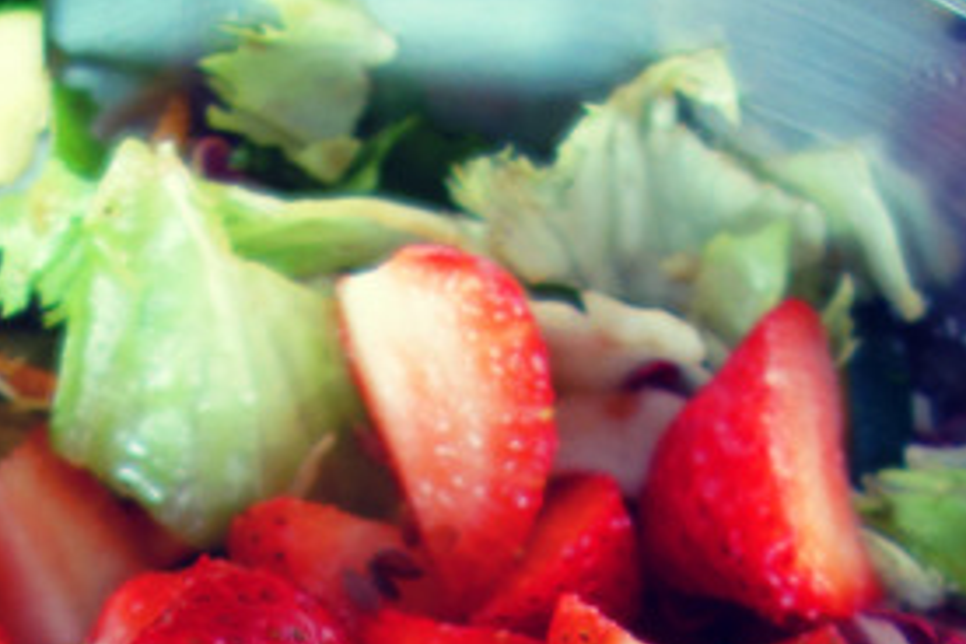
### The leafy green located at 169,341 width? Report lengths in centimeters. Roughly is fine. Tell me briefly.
Around 3 centimetres across.

